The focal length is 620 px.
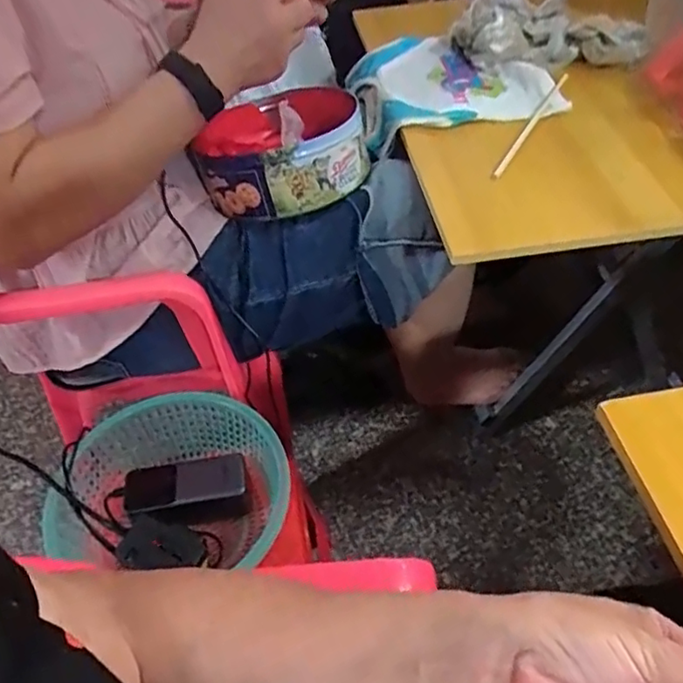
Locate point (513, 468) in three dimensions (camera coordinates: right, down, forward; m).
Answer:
(0.288, 0.213, 1.031)

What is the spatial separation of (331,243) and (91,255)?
0.255 m

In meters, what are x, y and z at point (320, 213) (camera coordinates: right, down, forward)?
(-0.022, -0.139, 0.669)

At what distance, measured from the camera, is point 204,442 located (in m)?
0.711

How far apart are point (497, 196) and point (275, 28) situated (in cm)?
27.7

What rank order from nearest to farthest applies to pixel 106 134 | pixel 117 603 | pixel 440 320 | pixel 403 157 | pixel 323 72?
pixel 117 603
pixel 106 134
pixel 403 157
pixel 440 320
pixel 323 72

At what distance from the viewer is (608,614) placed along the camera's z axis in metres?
0.291

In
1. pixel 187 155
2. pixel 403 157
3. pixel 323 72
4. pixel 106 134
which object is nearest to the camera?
pixel 106 134

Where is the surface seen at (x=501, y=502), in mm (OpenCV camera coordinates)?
(259, 261, 997)

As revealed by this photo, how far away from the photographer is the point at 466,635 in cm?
30.1

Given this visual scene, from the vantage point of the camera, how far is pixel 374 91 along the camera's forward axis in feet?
2.525

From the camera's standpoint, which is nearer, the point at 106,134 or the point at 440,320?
the point at 106,134

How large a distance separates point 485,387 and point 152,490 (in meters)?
0.562

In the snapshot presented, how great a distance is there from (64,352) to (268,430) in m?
0.244

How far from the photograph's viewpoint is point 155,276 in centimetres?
64.7

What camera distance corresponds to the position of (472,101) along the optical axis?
0.740 meters

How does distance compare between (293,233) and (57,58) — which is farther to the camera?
(293,233)

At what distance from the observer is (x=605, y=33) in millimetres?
801

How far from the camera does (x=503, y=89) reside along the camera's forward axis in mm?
763

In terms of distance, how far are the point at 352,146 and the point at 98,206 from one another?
0.877ft

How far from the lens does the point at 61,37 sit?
49.9cm

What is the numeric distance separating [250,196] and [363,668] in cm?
48.8

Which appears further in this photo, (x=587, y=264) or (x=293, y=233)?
(x=587, y=264)
